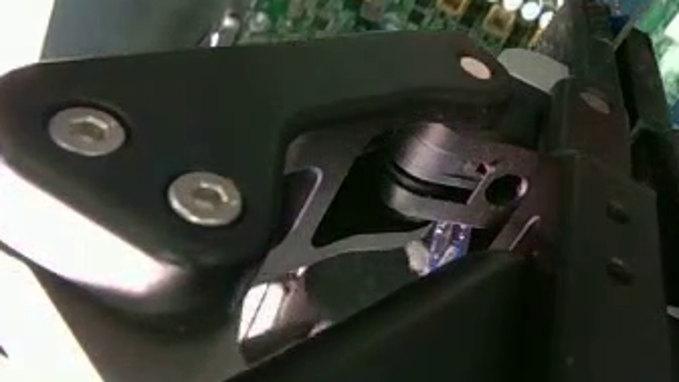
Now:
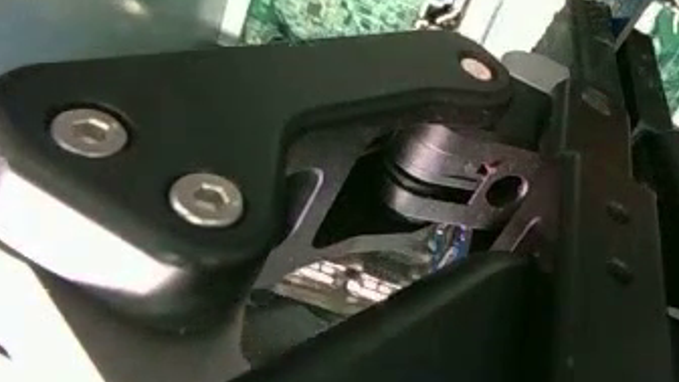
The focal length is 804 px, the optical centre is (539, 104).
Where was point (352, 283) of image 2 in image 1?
hidden
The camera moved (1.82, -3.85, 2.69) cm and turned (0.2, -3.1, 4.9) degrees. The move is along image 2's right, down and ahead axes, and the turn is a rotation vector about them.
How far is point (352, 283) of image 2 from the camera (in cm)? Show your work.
Match in image 1: hidden, so can't triangulate
Depth ≈ 29.9 cm
